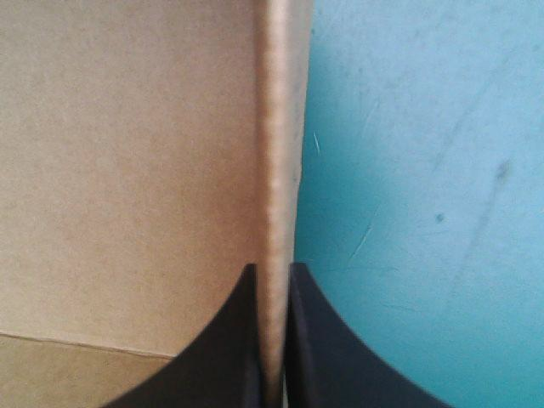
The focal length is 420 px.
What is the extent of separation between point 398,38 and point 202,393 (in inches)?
7.83

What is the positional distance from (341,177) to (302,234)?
0.04 metres

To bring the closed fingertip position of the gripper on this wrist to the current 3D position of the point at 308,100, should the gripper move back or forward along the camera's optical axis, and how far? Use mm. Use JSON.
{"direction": "forward", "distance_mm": 104}

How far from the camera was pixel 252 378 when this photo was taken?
0.07m

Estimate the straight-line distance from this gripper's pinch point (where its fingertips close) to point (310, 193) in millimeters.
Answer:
117

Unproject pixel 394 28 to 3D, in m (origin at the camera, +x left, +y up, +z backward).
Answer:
(-0.062, 0.079, -0.213)

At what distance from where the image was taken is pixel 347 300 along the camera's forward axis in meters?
0.24

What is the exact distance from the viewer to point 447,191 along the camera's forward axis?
0.731ft

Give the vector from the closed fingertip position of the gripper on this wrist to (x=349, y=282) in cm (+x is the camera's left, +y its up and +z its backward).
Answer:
(-4.3, -2.4, -11.6)

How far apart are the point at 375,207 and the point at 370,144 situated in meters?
0.04

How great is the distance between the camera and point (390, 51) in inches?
8.49

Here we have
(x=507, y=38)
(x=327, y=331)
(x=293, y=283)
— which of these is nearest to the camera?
(x=327, y=331)

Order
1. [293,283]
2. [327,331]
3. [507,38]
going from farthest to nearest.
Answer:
[507,38], [293,283], [327,331]

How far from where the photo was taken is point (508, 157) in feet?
0.71

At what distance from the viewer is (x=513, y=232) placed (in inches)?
8.69

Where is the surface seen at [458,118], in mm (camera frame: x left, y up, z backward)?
(-96, 34, -216)

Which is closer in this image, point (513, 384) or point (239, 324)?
point (239, 324)

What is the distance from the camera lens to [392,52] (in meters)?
0.22

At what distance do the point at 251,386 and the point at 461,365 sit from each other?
0.21 meters

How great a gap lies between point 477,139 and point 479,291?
82 millimetres

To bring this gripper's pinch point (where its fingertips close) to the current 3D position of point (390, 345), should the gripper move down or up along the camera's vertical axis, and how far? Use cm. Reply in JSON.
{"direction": "down", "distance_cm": 5.9}

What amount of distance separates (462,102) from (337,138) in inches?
2.56

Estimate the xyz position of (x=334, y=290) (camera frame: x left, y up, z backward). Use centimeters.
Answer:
(-3.6, -6.1, -24.0)

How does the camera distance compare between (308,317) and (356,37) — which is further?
(356,37)

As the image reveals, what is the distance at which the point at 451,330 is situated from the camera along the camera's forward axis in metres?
0.23

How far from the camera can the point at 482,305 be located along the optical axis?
22.9cm

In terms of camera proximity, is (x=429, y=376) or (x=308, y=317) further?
(x=429, y=376)
